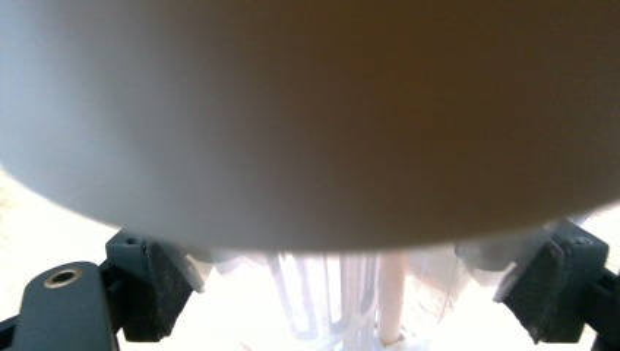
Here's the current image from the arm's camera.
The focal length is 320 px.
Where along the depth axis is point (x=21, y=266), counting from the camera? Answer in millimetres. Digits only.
218
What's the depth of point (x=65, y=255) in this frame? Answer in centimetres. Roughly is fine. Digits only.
22
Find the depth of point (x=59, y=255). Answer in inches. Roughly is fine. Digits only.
9
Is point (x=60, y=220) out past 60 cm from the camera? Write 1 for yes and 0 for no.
0
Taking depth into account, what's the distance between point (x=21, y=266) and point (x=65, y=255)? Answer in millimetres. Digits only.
27
